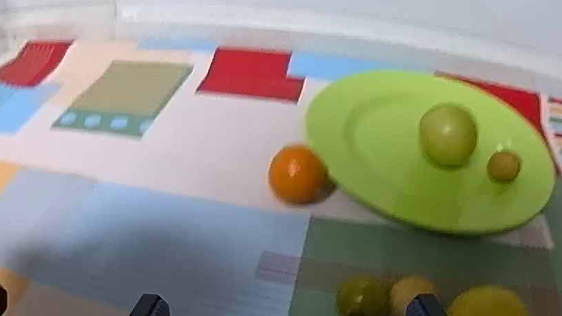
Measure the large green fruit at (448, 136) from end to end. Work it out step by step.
Real size ≈ 5.2 cm
Endpoints: (448, 103), (448, 169)
Size in pixels = 169 - 103 = 66 px
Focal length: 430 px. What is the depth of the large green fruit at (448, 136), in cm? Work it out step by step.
Distance = focal length × real size / size in pixels = 430 × 5.2 / 66 = 33.9 cm
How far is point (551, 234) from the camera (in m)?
0.29
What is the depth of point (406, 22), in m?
0.43
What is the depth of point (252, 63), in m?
0.45
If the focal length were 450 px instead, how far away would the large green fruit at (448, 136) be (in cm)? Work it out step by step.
Distance = focal length × real size / size in pixels = 450 × 5.2 / 66 = 35.5 cm
